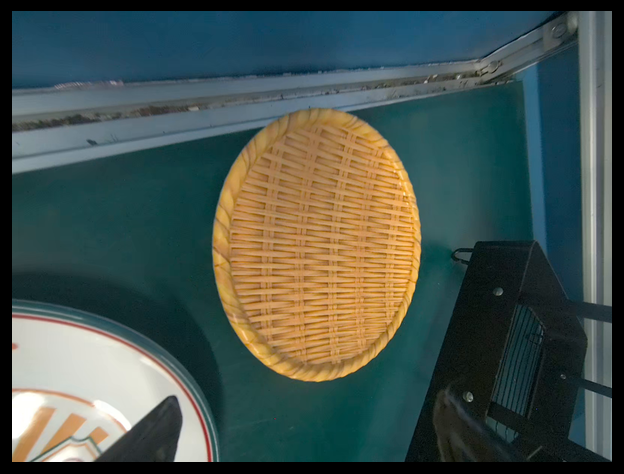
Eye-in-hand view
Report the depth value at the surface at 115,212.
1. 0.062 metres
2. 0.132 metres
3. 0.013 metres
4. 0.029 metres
2
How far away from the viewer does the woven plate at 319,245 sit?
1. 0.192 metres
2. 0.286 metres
1
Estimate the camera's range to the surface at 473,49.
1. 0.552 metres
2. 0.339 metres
2
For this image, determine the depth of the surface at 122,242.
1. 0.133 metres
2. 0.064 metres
1
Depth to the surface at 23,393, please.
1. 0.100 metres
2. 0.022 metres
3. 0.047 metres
1
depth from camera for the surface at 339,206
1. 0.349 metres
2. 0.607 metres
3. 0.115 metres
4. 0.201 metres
4
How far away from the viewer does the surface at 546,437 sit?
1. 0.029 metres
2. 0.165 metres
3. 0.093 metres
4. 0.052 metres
2
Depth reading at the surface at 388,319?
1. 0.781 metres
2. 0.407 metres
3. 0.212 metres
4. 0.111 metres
3
